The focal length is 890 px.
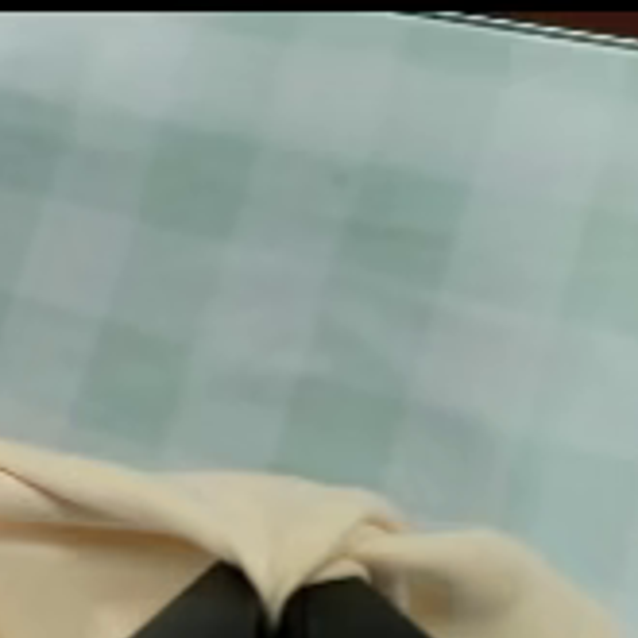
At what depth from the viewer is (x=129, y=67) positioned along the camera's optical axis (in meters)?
0.357

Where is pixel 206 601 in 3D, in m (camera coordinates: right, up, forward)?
(-0.019, -0.048, 0.148)

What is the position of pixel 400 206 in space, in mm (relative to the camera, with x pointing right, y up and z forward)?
(29, 40, 322)

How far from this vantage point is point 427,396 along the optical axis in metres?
0.304

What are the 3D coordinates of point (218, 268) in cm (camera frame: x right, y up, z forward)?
(-3.7, 1.8, 32.6)

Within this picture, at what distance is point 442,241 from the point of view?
31.6 centimetres

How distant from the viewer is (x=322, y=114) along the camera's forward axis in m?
0.342

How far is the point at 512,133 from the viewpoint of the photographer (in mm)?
333

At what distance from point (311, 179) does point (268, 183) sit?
0.052 ft

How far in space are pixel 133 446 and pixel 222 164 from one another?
0.111 meters

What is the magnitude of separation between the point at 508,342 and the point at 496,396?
0.062 feet

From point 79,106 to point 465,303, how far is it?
17.4 centimetres

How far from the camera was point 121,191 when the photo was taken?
13.34 inches

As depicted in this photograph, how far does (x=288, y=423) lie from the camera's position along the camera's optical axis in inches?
12.17

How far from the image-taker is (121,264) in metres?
0.332

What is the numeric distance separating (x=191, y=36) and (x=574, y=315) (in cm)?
18.2

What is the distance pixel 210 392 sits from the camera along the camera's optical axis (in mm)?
316

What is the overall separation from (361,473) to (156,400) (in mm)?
79
